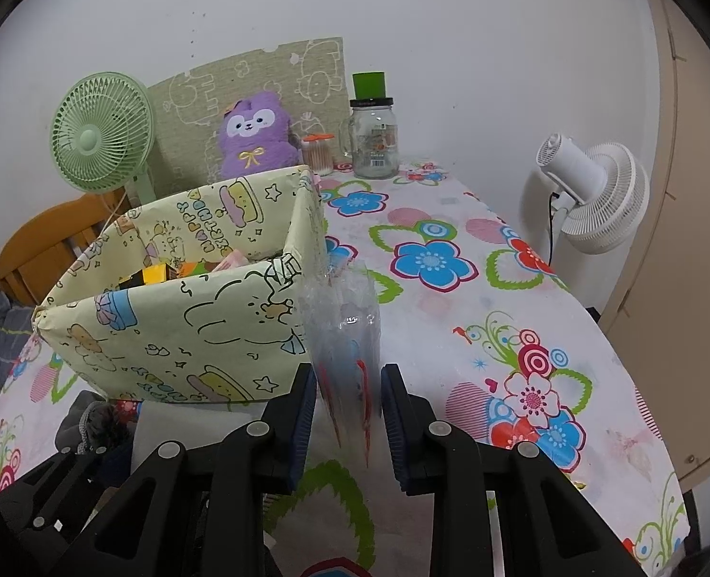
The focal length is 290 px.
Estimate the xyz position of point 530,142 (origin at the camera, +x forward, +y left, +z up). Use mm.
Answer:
(574, -439, 368)

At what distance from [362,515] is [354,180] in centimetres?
47.3

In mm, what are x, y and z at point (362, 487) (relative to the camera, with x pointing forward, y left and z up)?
(125, -4, -101)

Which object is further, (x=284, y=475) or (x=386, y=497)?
(x=386, y=497)

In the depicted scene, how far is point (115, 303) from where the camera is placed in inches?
4.11

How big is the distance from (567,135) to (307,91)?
666 millimetres

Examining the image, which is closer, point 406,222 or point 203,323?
point 203,323

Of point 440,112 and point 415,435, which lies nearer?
point 415,435

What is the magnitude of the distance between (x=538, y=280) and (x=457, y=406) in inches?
6.21

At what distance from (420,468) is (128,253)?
11.42 inches

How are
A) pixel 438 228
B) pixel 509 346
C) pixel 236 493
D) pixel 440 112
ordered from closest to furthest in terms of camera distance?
pixel 236 493
pixel 509 346
pixel 438 228
pixel 440 112

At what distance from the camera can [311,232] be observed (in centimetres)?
15.7

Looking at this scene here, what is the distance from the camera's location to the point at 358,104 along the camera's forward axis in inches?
15.82

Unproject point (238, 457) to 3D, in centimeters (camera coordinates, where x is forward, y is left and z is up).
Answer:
(6.1, 2.9, -4.2)

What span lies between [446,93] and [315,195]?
20.16 inches

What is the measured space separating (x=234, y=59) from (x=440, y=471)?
667 millimetres

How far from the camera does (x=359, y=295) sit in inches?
3.17

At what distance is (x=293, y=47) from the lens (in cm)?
42.3

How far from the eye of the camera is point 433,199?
15.37 inches

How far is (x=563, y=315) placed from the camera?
0.656 ft

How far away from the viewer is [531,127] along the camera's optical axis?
0.551 m

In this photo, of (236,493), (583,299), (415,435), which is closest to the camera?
(236,493)

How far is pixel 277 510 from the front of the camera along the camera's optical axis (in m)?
0.115
